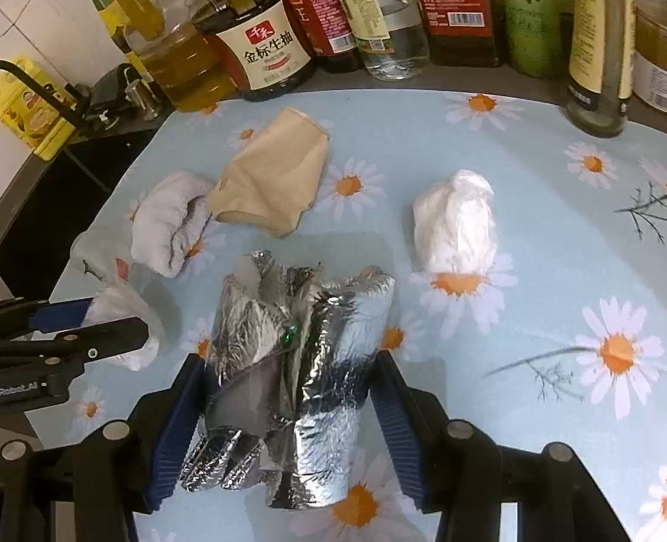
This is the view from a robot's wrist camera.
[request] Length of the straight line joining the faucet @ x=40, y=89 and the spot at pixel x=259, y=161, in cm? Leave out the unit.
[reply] 61.9
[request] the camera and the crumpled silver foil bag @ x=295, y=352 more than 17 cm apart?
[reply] Nope
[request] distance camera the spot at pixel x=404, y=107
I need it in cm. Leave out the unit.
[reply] 27.8
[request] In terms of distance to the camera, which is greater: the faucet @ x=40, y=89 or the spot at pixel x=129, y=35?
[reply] faucet @ x=40, y=89
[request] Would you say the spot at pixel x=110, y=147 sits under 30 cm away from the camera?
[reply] Nope
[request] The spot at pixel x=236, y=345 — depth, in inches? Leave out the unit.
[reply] 3.7
